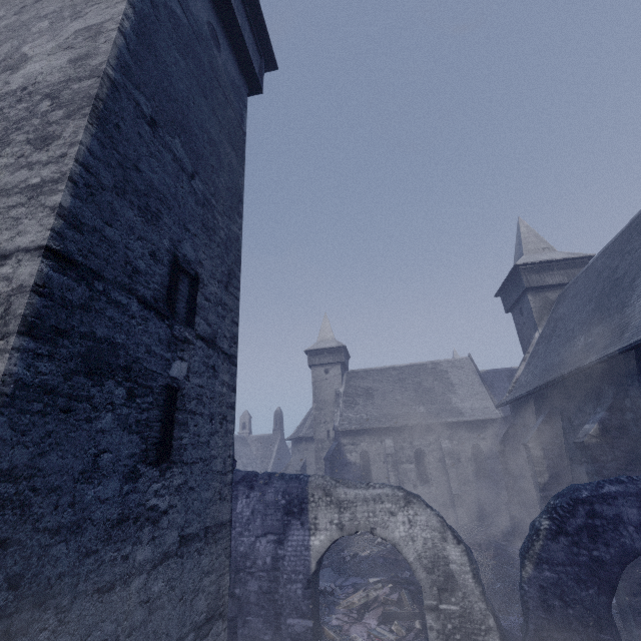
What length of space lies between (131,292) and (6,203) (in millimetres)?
1221

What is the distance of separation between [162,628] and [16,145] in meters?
5.00

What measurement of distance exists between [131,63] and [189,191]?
152cm

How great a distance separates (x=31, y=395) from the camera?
2279 mm

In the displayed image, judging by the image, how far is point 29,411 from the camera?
7.39ft

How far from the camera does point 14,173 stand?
301cm

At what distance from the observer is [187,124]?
195 inches

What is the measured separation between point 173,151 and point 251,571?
421 inches

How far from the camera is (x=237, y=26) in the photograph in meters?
7.11

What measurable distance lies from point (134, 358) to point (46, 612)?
1.94 meters

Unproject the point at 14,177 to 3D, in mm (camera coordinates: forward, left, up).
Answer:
(2988, 2853, 1331)

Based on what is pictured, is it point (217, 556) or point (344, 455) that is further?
point (344, 455)

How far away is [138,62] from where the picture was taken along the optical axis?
3.98 metres

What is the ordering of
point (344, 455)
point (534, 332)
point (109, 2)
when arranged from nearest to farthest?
point (109, 2)
point (534, 332)
point (344, 455)

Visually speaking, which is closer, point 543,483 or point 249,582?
point 249,582

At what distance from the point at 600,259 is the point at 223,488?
60.0 feet

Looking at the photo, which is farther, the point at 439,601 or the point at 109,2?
the point at 439,601

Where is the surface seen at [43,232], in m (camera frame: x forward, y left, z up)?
(2.59, 2.24, 0.71)

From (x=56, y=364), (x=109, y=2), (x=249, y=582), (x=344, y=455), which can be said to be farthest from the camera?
(x=344, y=455)

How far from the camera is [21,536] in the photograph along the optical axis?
82.9 inches

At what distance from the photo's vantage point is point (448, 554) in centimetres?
795

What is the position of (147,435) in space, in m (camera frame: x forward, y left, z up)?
(3.30, 1.78, -1.18)

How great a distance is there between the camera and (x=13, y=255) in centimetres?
256
